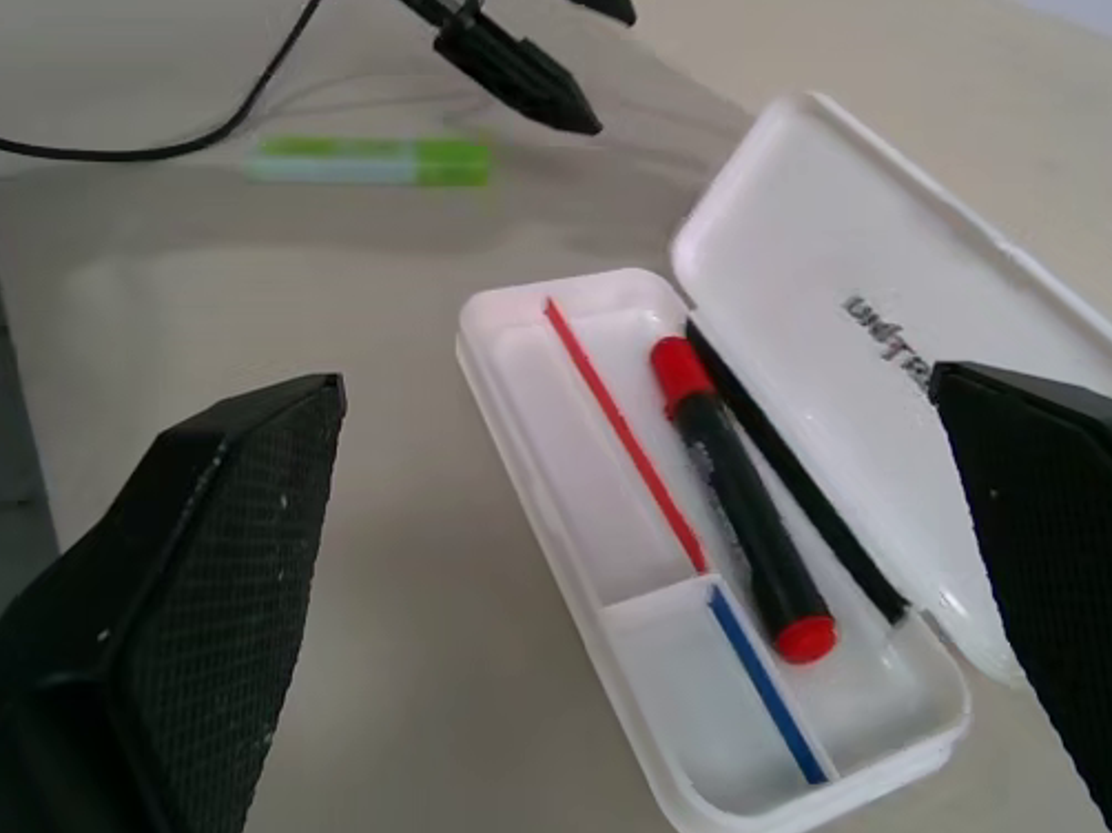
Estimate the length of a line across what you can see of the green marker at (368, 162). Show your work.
Real span: about 10.2 cm
Edges: (249, 162), (490, 162)
Apparent span = 490 - 249 = 241 px
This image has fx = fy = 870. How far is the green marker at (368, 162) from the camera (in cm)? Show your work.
Distance = focal length * real span / apparent span = 870 * 10.2 / 241 = 36.8 cm
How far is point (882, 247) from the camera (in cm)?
26.0
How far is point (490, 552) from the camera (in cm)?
24.4
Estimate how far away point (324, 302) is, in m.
0.31
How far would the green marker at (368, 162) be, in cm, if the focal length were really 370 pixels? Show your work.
Distance = focal length * real span / apparent span = 370 * 10.2 / 241 = 15.7 cm
